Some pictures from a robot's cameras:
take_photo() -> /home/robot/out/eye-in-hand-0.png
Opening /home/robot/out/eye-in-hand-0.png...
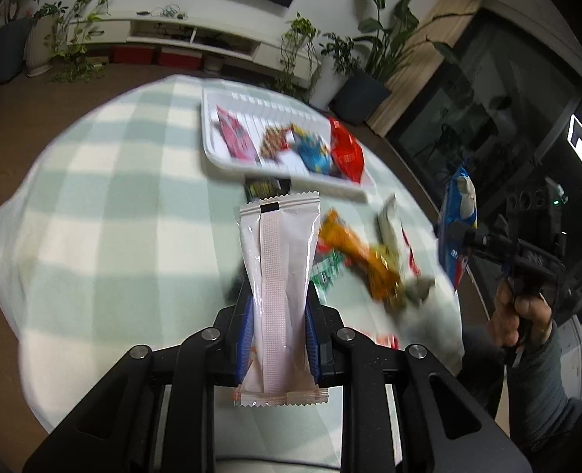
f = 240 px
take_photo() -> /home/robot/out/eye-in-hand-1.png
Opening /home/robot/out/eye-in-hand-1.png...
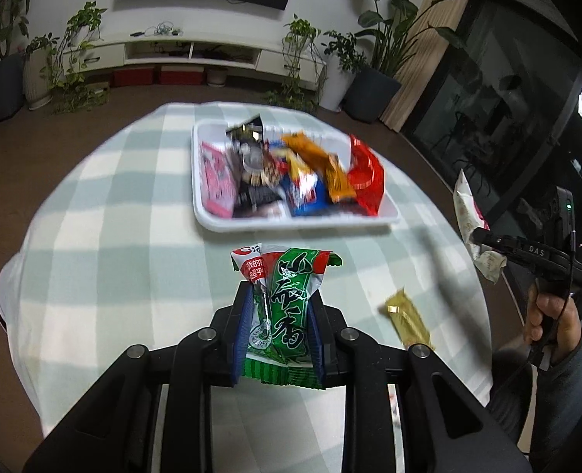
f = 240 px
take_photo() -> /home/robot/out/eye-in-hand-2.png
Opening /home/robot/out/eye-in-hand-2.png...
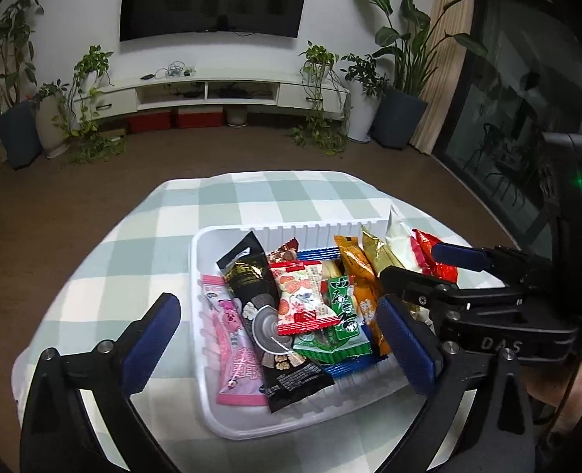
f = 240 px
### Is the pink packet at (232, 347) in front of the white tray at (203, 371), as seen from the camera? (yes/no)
no

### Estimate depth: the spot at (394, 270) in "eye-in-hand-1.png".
around 28.5 cm

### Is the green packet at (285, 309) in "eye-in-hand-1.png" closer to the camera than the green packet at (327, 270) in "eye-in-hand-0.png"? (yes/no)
yes

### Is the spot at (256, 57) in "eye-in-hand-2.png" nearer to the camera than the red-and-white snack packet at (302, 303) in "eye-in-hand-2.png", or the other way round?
the red-and-white snack packet at (302, 303) in "eye-in-hand-2.png"

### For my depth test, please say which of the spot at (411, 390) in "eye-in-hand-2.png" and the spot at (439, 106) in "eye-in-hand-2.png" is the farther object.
the spot at (439, 106) in "eye-in-hand-2.png"

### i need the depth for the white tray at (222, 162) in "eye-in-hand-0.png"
around 23.2 cm

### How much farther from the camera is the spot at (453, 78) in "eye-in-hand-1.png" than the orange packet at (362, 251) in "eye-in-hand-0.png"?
144.4 cm

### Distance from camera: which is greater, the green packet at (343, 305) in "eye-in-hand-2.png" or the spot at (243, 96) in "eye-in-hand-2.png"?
the spot at (243, 96) in "eye-in-hand-2.png"

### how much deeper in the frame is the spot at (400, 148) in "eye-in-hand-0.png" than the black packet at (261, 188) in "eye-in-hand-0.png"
around 213.4 cm

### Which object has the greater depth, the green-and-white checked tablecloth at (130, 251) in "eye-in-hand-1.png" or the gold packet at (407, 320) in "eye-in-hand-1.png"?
the gold packet

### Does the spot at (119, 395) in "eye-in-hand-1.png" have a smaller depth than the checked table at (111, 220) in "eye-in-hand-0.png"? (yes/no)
yes

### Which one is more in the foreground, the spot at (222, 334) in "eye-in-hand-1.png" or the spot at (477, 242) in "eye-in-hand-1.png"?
the spot at (222, 334) in "eye-in-hand-1.png"

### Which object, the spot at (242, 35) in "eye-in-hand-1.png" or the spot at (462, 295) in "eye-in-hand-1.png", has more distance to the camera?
the spot at (242, 35) in "eye-in-hand-1.png"

